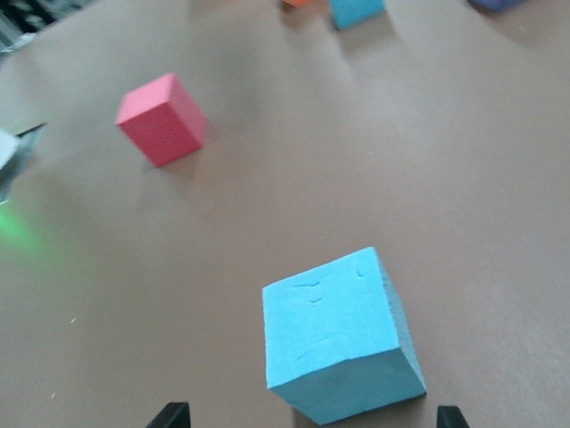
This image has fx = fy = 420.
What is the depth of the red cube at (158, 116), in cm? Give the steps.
Actual size ≈ 8.6 cm
Opposite edges: (137, 89), (187, 154)
Apparent size = √((187 − 137)² + (154 − 89)²) = 82 px
Depth = focal length × actual size / apparent size = 420 × 8.6 / 82 = 44.0 cm
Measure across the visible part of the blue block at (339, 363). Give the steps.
Actual size ≈ 8.1 cm
Opposite edges: (311, 270), (355, 414)
Apparent size = √((355 − 311)² + (414 − 270)²) = 151 px
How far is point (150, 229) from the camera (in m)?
0.402
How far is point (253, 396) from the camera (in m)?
0.259
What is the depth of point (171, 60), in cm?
63.9
